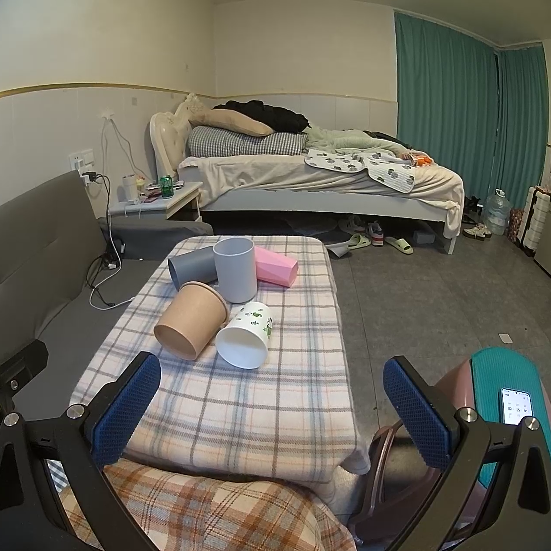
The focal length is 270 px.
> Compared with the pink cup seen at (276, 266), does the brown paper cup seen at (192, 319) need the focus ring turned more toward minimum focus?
Yes.
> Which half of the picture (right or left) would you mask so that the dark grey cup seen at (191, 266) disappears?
Left.
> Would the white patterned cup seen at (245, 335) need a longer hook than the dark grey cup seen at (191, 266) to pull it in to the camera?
No.
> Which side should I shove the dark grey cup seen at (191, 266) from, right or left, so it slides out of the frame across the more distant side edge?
Left.
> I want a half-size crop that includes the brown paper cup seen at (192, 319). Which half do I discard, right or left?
Right.
